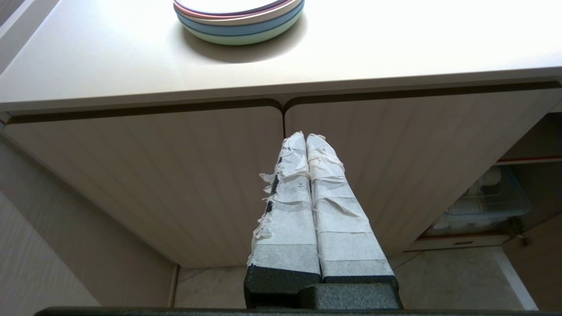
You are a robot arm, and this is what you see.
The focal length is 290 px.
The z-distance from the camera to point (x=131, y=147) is 46.8cm.
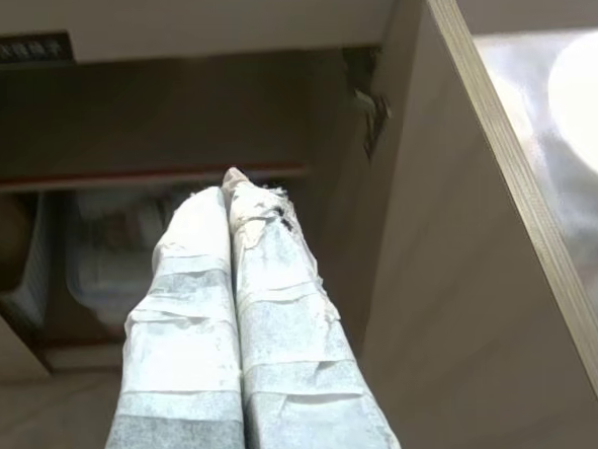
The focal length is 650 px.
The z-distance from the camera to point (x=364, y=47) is 46.9cm.
